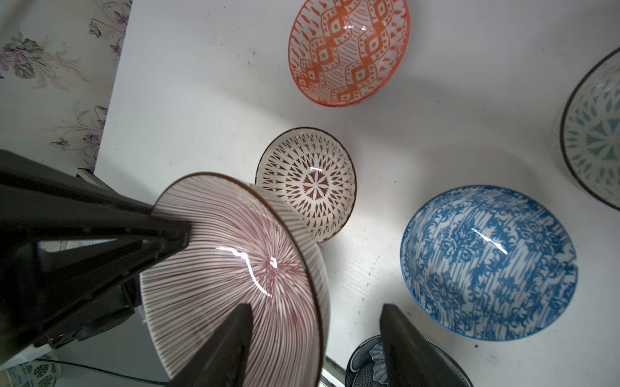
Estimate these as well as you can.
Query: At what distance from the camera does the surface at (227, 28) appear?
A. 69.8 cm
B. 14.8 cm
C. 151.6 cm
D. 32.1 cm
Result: D
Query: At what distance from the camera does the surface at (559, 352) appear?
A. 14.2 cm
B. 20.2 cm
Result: B
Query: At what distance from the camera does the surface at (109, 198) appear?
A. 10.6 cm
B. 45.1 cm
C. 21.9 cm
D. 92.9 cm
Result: A
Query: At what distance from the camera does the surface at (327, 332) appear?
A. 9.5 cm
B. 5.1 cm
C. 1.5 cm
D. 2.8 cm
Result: A
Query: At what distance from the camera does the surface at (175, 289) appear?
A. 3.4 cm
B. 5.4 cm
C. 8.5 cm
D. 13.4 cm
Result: D
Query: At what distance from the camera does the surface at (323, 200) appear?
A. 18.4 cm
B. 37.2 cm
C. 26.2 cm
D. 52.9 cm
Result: C
